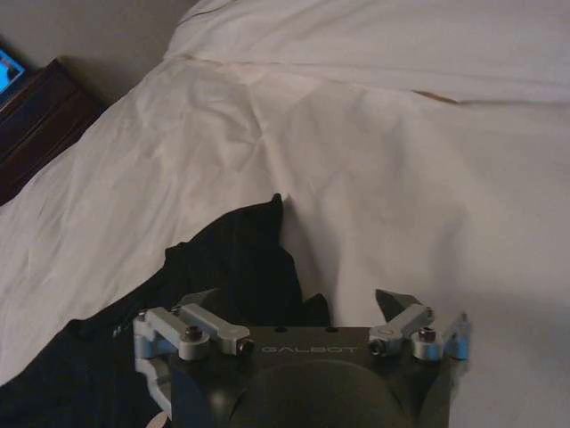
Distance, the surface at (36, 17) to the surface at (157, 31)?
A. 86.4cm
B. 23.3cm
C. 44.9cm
A
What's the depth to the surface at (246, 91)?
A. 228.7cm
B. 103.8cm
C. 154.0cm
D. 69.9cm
D
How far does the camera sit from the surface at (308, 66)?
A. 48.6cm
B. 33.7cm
A
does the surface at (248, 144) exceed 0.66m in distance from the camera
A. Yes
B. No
B
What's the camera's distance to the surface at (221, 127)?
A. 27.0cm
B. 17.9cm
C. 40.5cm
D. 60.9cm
D
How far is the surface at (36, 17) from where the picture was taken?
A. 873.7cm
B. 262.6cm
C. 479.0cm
B
